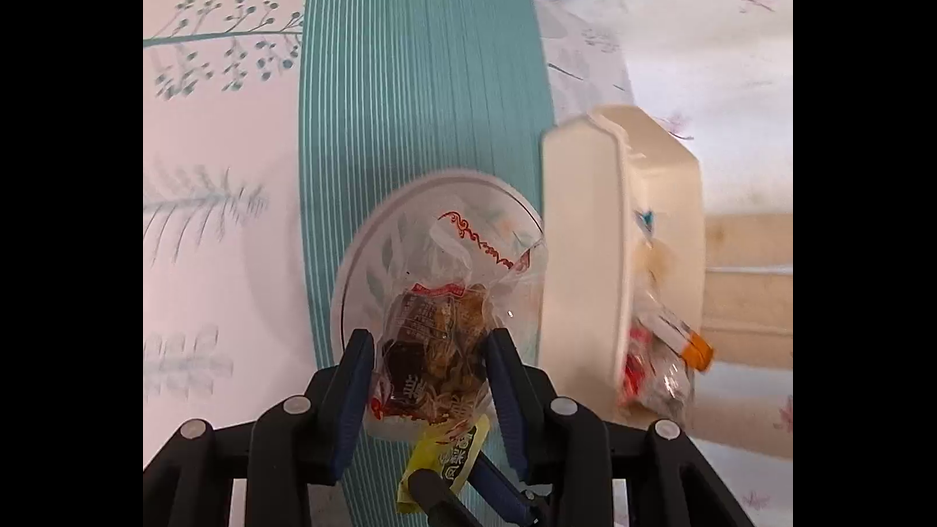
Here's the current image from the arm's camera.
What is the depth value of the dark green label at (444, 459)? 14.7 cm
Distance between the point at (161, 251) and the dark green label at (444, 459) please 17.4 cm
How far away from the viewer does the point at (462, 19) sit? 24.1 cm
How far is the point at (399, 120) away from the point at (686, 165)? 36.4 cm
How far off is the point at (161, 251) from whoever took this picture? 12.9 cm
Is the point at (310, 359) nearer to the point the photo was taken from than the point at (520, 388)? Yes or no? no
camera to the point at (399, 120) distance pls 21.1 cm
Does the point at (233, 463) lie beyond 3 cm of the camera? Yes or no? yes
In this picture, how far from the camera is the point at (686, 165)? 37.6 cm
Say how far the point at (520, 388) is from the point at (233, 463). 7.3 cm
